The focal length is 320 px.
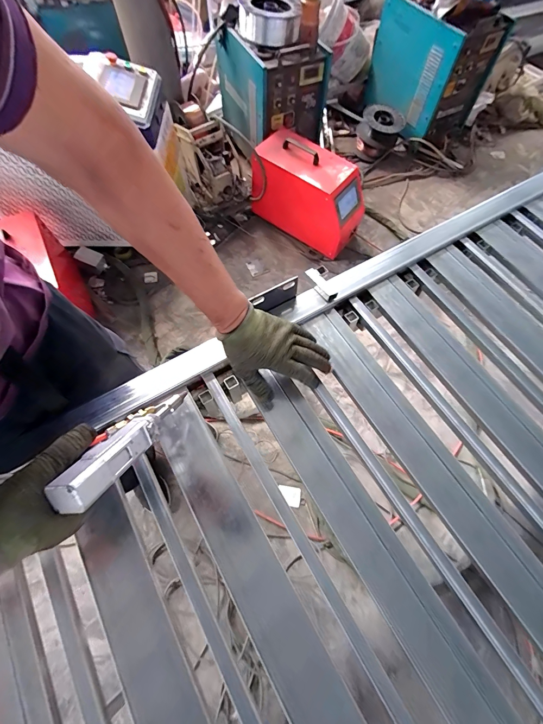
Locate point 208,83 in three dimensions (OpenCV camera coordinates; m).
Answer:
(-0.395, -1.753, 2.018)

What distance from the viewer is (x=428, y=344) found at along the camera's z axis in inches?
24.03

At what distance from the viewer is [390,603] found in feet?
1.444

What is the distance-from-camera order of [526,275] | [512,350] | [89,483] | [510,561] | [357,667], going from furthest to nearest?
1. [526,275]
2. [512,350]
3. [510,561]
4. [357,667]
5. [89,483]

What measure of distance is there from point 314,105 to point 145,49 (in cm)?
82.6

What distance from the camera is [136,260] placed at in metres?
1.670

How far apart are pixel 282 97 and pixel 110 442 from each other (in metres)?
1.805

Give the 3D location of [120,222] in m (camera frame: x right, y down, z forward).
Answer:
(-0.166, -0.154, 0.353)

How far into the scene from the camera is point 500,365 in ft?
1.984

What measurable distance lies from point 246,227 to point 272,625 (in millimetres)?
1779

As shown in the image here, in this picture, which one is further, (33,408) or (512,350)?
(512,350)

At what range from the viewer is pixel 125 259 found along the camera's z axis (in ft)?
5.485

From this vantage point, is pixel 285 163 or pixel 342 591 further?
pixel 285 163

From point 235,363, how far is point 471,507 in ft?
1.376

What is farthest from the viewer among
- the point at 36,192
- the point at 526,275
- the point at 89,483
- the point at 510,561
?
the point at 36,192

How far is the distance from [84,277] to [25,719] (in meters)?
1.596

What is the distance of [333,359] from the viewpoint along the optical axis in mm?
591

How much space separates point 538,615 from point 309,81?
202.5 cm

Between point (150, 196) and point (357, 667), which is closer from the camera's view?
point (150, 196)

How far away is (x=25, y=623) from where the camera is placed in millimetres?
424

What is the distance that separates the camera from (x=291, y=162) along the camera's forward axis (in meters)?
1.517

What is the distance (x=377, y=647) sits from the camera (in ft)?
1.382

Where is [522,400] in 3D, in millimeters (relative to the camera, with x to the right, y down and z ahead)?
(451, 70, 576)
